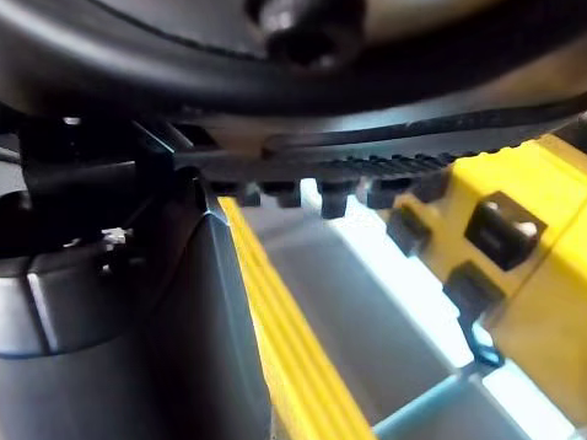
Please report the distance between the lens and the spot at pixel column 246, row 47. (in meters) Close to 0.049 meters.
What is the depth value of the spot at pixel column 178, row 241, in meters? Maybe 0.060 meters.
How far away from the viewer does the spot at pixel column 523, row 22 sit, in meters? It's about 0.050 meters away.
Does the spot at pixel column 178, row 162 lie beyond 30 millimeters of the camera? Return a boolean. True
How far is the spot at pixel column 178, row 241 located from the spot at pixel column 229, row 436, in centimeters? Somewhere around 4.1 centimeters.
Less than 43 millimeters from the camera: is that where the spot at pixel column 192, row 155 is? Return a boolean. False
